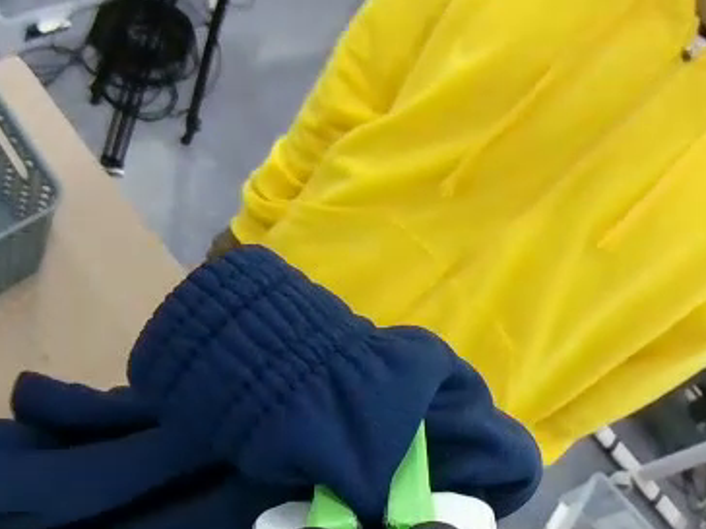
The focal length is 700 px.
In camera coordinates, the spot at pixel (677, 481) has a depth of 84.4 in.
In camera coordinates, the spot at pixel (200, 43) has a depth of 88.5 in.
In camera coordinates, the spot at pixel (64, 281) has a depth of 27.9 in.
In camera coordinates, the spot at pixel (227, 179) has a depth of 79.3 in.
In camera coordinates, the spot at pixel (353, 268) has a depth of 29.4 in.
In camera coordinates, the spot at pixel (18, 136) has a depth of 24.9 in.
